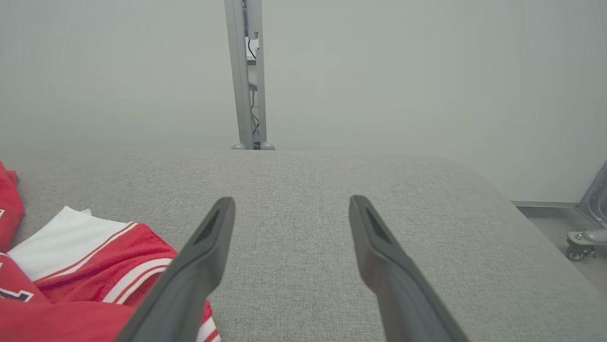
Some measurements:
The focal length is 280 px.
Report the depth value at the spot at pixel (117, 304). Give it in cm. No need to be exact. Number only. 16
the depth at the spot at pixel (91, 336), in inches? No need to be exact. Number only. 6
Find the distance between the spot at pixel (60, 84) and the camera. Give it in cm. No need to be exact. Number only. 63
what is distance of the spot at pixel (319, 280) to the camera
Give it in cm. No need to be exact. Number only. 22
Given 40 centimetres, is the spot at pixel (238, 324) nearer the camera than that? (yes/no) Yes
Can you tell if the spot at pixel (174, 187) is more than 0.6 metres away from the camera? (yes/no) No
